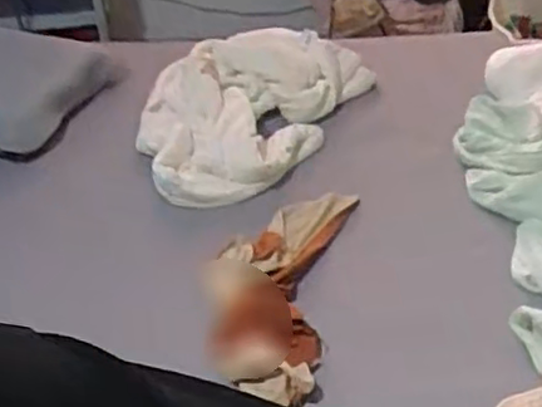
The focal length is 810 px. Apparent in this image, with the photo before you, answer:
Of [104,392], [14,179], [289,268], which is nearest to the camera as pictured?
[104,392]

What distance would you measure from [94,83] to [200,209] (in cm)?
47.8

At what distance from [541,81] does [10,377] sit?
171.5 cm

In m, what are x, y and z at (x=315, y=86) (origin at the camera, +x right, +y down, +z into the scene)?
(0.098, -0.257, 1.781)

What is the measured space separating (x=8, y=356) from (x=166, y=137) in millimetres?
1435

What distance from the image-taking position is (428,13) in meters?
2.600

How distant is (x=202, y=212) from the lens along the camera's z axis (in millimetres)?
1565

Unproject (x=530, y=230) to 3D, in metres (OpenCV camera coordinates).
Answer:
(0.471, 0.049, 1.454)

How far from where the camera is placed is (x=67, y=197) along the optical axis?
5.734 feet

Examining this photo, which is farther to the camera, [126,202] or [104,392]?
[126,202]

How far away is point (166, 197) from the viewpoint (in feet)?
5.289

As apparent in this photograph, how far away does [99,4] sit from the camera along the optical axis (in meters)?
2.684

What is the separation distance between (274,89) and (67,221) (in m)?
0.525

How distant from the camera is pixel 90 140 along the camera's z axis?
70.06 inches

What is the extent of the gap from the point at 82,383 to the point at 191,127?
141.6 cm

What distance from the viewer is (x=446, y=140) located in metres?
1.695

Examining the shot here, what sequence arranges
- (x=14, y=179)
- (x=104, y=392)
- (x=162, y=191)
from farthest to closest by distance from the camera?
(x=14, y=179), (x=162, y=191), (x=104, y=392)

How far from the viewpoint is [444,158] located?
1.666m

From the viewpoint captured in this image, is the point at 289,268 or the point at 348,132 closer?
the point at 289,268

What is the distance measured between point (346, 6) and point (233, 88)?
0.941 metres

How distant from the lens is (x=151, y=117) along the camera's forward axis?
174.7cm

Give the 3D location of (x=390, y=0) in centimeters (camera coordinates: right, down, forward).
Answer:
(39.1, -66.2, 264.5)
